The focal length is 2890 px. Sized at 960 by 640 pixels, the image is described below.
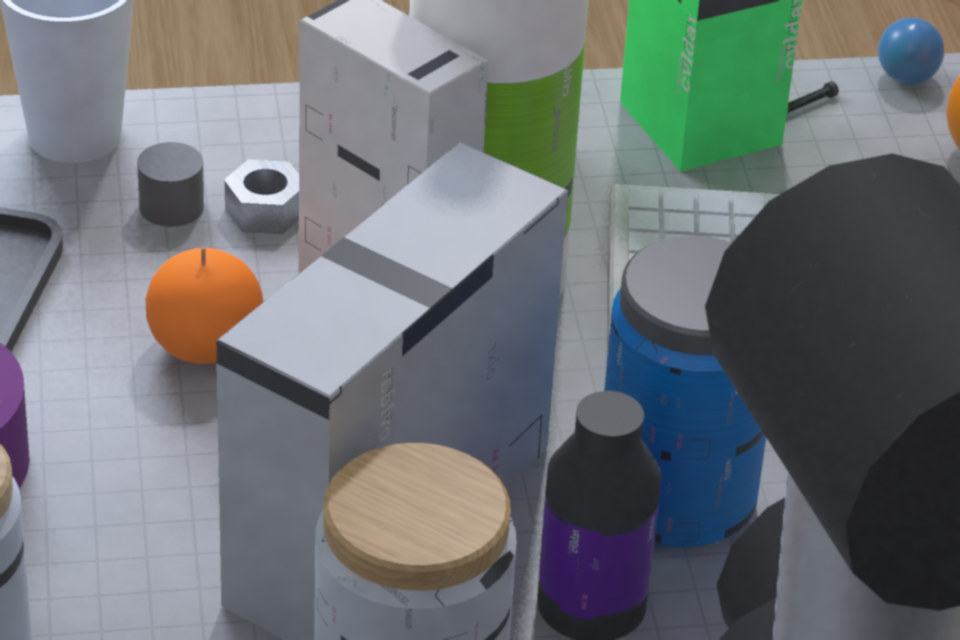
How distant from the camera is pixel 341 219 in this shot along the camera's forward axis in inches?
57.30

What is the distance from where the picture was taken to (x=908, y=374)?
88.3 cm

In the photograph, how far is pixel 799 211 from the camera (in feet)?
3.093

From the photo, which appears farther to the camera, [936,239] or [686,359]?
[686,359]

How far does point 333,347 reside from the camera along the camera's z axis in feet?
4.057

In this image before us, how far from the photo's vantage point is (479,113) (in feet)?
4.594

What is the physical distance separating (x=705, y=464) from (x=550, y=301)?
0.350ft

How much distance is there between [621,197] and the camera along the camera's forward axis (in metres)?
1.573

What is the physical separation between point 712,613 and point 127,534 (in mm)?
280

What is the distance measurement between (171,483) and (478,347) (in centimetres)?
18.5

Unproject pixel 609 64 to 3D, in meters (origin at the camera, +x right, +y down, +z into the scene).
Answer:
(0.140, -0.277, 3.127)

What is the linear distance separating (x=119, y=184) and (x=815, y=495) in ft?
2.449

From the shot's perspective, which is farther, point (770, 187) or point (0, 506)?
point (770, 187)

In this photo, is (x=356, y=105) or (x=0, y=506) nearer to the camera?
(x=0, y=506)

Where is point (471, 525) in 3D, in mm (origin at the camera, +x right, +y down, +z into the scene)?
(-4, 86, 1206)

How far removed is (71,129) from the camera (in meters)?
1.581

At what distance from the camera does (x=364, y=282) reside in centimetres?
127.1

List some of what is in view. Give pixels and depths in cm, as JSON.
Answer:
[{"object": "box", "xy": [386, 365], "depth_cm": 124.5}, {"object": "ball", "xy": [911, 51], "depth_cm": 166.7}]
